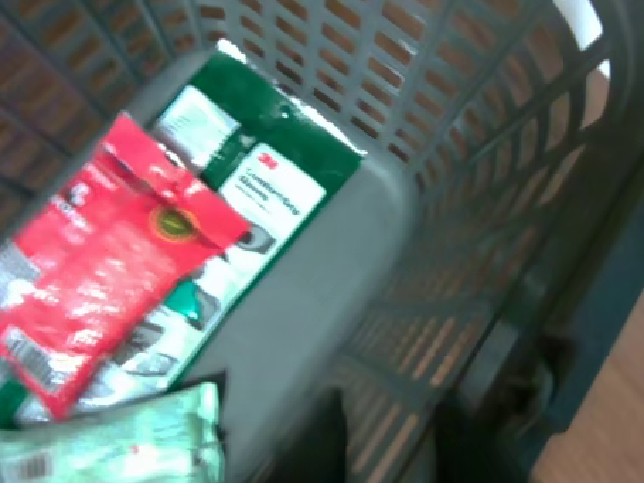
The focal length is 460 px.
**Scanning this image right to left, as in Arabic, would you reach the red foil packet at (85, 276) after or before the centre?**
after

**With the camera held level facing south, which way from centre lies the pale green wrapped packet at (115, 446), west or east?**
east

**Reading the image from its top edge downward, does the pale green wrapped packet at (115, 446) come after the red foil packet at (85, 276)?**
yes

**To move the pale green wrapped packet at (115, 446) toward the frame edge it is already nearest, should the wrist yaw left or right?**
right

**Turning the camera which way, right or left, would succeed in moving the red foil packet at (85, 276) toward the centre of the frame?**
left

